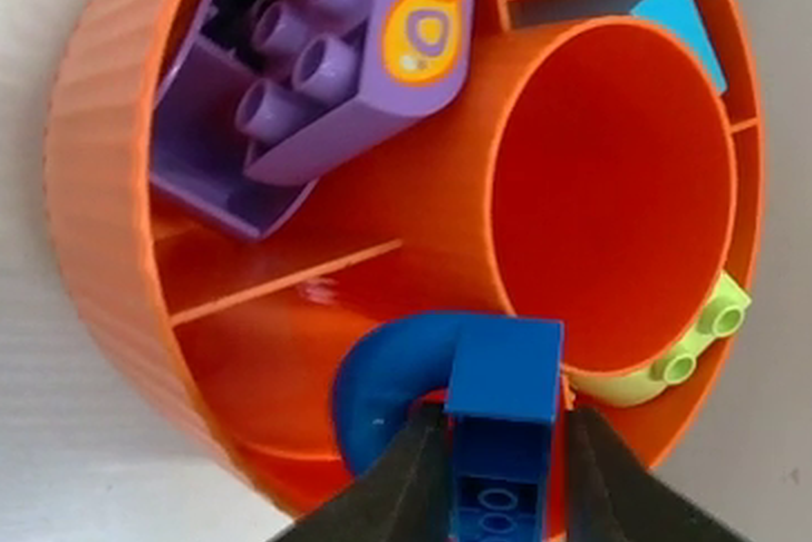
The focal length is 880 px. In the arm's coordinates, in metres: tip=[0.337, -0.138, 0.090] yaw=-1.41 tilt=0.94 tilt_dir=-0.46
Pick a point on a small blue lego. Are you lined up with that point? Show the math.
Small blue lego: pixel (494, 364)
Spot straight below the gripper: (281, 345)
Gap right in the image ≈ -0.011 m (as if seen from straight overhead; perspective puts the point's pixel right of the landing spot)
Gap up in the image ≈ 0.014 m (as if seen from straight overhead; perspective puts the point's pixel below the landing spot)
Image right, in the arm's axes = (cos(yaw), sin(yaw)) = (cos(-1.41), sin(-1.41)) = (0.160, -0.987)
Image up, in the arm's axes = (-sin(yaw), cos(yaw)) = (0.987, 0.160)
Move = gap right · image right + gap up · image up = -0.011 · (0.160, -0.987) + 0.014 · (0.987, 0.160) = (0.012, 0.013) m
New position = tip + move = (0.337, -0.138) + (0.012, 0.013) = (0.349, -0.125) m
Distance to move = √(0.012² + 0.013²) = 0.018 m
Lined up (within 0.02 m)? 0.018 < 0.02, so yes
